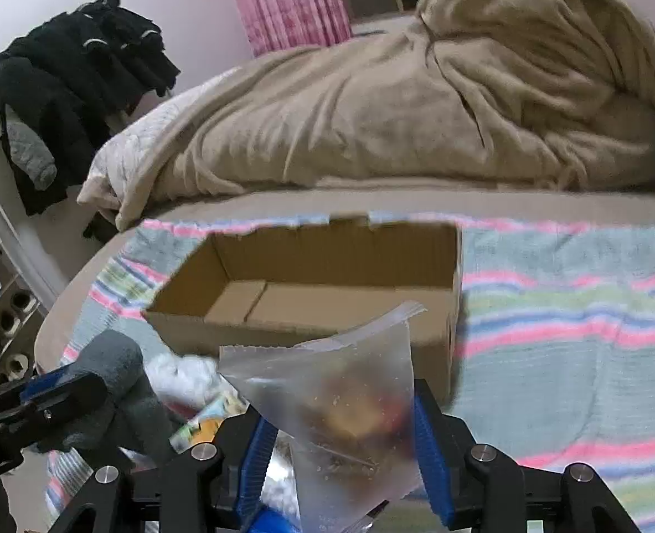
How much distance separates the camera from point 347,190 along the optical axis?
552 mm

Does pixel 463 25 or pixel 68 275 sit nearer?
pixel 463 25

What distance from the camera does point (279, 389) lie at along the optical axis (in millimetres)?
94

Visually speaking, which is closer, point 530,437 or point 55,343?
point 530,437

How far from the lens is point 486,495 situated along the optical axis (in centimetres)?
5.5

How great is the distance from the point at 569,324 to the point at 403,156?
14.23 inches

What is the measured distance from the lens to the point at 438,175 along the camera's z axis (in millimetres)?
498

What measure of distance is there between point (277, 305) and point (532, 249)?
26.8 centimetres

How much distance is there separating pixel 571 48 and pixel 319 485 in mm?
569

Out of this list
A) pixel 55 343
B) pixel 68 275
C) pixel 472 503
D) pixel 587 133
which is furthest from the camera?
pixel 68 275

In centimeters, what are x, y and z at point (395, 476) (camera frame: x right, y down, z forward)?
(2.3, 7.3, 10.1)

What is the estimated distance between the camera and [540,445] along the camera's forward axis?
160 millimetres

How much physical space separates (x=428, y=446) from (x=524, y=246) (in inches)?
11.71

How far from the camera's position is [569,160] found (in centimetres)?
38.6

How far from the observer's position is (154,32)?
1325mm

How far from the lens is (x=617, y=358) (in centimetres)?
18.2

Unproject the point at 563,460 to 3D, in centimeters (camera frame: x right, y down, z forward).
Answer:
(14.1, 11.2, 14.3)

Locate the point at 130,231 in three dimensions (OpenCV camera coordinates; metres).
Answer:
(-0.470, -0.092, 0.717)

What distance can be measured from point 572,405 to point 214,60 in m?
3.03

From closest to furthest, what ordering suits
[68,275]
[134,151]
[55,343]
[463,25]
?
[463,25] → [55,343] → [134,151] → [68,275]

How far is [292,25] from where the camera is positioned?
2.38 metres

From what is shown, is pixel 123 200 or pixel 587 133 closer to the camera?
pixel 587 133

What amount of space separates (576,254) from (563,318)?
4.50 inches
